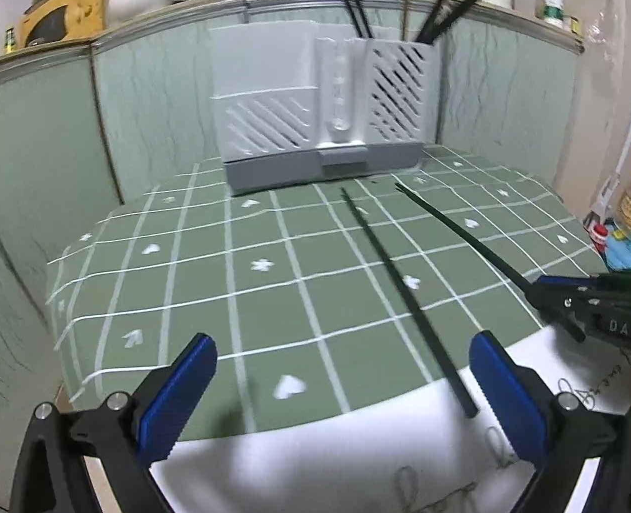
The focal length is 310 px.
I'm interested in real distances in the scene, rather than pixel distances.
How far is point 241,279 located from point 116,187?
809 mm

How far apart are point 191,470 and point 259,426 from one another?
43 mm

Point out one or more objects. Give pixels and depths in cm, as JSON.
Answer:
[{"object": "green checked tablecloth", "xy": [221, 270], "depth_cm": 22.6}, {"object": "grey slotted utensil holder", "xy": [320, 110], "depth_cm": 29.7}]

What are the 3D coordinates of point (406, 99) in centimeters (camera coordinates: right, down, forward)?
(9.9, -17.7, 30.2)

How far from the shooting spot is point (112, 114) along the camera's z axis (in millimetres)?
635

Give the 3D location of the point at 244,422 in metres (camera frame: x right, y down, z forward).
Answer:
(-0.037, 0.082, 0.134)

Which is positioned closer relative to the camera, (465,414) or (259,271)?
(465,414)

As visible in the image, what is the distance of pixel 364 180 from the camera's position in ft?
1.124

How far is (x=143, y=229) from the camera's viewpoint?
0.276 meters

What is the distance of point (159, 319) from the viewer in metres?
0.188

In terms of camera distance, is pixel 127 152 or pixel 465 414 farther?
pixel 127 152

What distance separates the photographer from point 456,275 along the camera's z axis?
0.690ft

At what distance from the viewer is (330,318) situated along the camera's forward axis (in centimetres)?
18.8

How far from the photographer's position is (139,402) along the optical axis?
2.71 inches

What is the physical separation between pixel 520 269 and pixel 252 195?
271 mm

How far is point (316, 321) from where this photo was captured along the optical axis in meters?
0.186

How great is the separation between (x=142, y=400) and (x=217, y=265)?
0.167m

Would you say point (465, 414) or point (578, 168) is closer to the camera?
point (465, 414)
